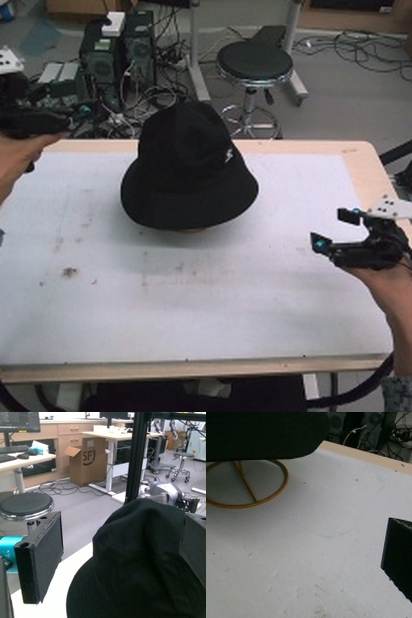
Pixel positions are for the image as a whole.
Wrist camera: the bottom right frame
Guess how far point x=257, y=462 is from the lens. Approx. 427 mm
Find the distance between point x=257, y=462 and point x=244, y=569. Approx. 237 mm
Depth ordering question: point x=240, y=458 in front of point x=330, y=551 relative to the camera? Yep
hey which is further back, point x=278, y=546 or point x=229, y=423 Point x=278, y=546
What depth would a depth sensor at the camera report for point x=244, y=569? Approx. 253 mm
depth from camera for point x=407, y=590 Approx. 94 mm
